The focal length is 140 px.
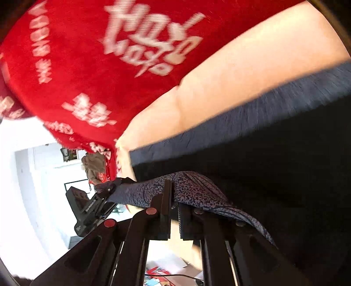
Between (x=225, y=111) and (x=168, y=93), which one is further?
(x=168, y=93)

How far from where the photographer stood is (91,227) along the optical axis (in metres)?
0.218

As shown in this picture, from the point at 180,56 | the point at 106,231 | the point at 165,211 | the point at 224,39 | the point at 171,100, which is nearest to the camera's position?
the point at 106,231

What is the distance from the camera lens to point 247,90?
0.123m

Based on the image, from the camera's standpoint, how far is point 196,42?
131 millimetres

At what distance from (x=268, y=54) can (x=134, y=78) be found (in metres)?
0.223

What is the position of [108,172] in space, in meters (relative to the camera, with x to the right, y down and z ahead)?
(-0.574, 0.210, 1.103)

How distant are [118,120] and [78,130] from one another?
0.326 m

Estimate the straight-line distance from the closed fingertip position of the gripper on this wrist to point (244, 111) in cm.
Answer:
11.3

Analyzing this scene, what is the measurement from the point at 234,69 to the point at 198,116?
0.300 ft

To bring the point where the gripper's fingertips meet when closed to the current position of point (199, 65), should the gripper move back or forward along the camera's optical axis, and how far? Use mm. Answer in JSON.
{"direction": "forward", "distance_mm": 45}

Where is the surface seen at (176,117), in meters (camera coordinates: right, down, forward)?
(0.007, -0.061, 0.259)

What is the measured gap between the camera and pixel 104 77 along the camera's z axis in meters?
0.216

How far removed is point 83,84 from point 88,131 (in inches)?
16.23

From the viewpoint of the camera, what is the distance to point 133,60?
174 millimetres

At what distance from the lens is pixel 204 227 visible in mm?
63

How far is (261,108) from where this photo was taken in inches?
4.52

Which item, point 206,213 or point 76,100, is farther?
point 76,100

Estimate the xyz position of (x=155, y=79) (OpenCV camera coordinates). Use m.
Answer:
(-0.031, -0.129, 0.227)

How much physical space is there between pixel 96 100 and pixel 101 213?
27.4 cm

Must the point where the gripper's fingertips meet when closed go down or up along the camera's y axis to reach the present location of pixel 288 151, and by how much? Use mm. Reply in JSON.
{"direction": "up", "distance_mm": 33}

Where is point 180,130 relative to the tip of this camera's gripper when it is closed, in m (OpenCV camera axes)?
(0.013, -0.071, 0.123)

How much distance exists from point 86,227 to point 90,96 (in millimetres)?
307

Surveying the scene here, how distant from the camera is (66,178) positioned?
272.0cm

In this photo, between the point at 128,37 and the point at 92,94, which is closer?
the point at 128,37

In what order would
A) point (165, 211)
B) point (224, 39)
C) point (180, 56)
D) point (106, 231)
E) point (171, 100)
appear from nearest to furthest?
point (106, 231) → point (165, 211) → point (224, 39) → point (180, 56) → point (171, 100)

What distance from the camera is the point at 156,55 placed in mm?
164
